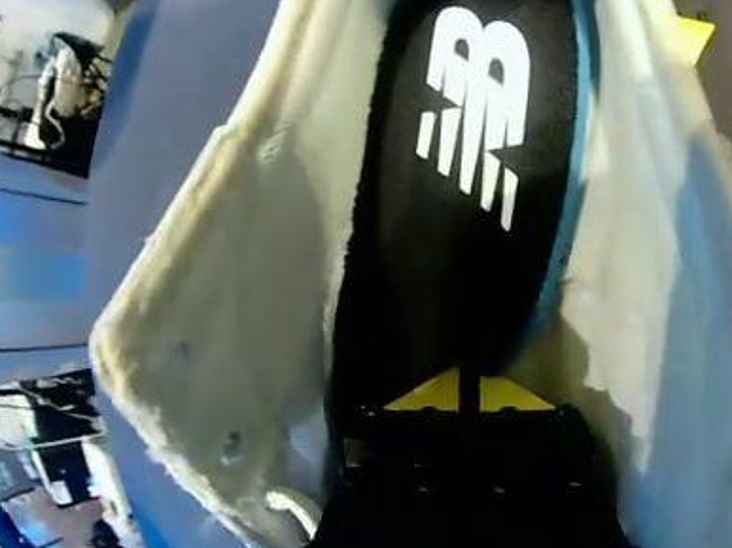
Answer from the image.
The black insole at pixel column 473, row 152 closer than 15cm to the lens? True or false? true
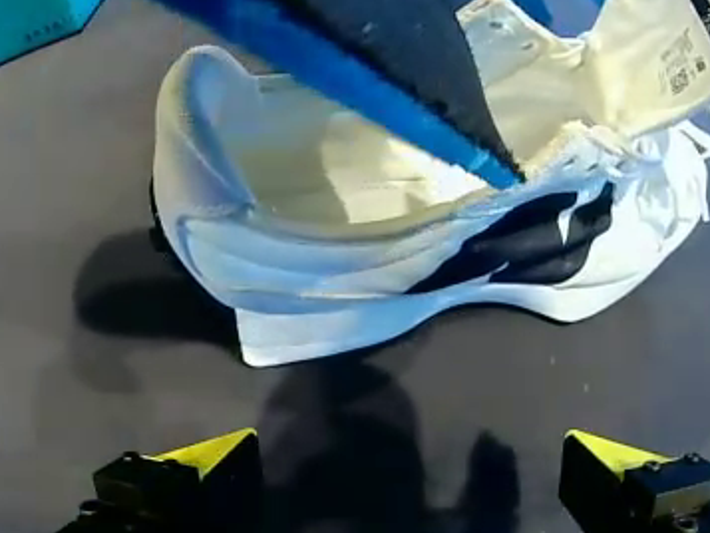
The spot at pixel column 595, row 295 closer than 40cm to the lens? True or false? true
